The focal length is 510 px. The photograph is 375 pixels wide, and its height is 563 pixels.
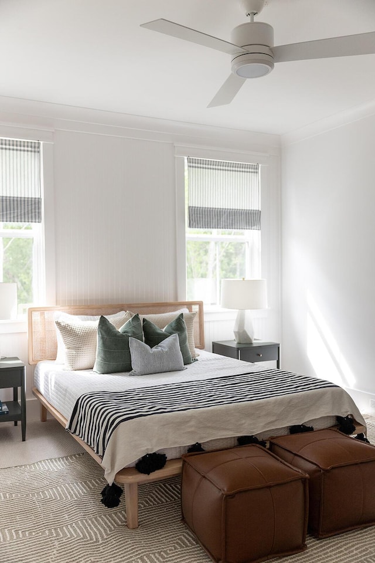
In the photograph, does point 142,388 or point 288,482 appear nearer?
point 288,482

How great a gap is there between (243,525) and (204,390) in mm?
1096

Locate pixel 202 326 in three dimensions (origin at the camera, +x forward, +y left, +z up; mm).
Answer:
(5109, -149, -454)

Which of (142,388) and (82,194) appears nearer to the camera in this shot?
(142,388)

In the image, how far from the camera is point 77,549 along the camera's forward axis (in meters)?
2.38

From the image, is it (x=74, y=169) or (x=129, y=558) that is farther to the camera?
(x=74, y=169)

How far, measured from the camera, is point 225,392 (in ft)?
10.4

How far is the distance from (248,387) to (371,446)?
33.1 inches

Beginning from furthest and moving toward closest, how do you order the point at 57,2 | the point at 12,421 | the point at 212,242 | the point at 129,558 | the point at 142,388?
the point at 212,242
the point at 12,421
the point at 142,388
the point at 57,2
the point at 129,558

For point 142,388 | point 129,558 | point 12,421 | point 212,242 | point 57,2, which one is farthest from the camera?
point 212,242

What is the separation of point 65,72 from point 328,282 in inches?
120

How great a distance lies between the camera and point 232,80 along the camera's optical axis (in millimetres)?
3119

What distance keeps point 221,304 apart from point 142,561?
9.81 feet

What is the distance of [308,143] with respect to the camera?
5309 mm

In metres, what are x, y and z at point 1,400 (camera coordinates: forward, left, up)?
(4.39, 1.60, -1.02)

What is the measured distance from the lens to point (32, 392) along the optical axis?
4.52m

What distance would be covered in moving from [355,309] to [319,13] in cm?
269

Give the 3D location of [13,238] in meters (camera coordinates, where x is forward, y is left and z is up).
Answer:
(4.56, 1.55, 0.38)

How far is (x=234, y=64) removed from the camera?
9.47ft

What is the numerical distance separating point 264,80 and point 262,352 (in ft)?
8.07

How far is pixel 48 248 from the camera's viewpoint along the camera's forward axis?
454 cm

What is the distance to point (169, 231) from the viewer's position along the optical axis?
16.8 feet

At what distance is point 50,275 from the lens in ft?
14.9
